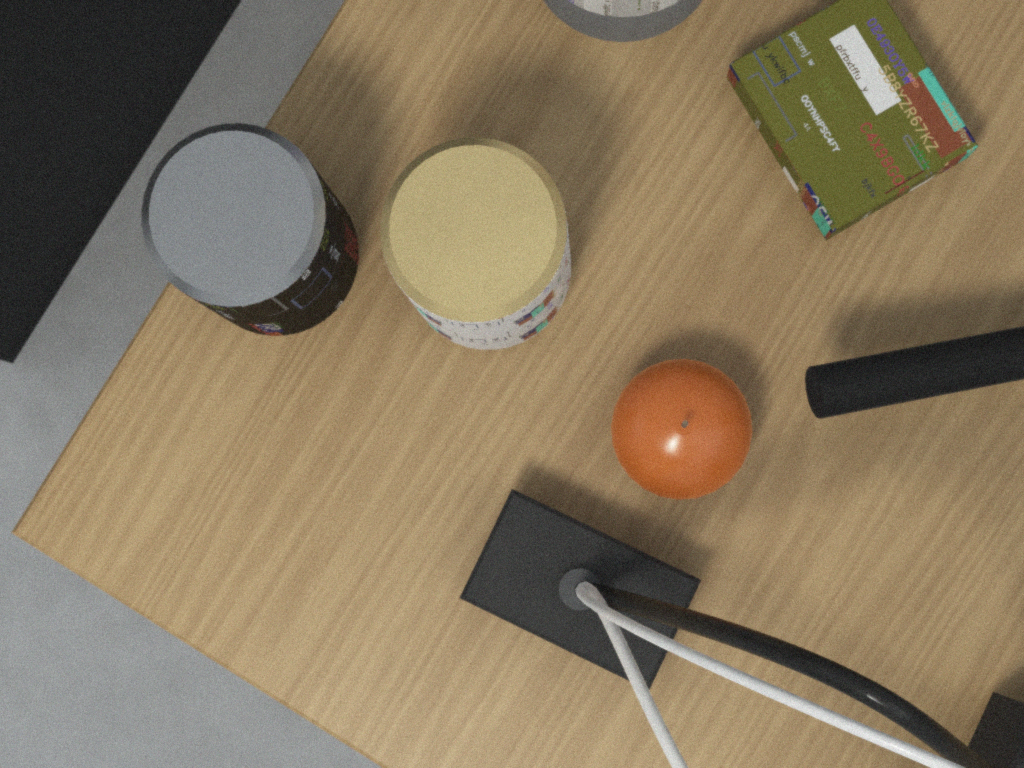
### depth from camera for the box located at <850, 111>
Roughly 80.2 centimeters.

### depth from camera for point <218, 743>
Roughly 171.5 centimeters.

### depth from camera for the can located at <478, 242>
Roughly 71.9 centimeters.

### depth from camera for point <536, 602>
Roughly 78.2 centimeters.

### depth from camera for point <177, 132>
Roughly 176.9 centimeters.

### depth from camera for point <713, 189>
Roughly 82.8 centimeters.

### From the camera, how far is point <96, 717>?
About 172.3 centimeters from the camera.

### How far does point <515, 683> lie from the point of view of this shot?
Its depth is about 81.2 centimeters.

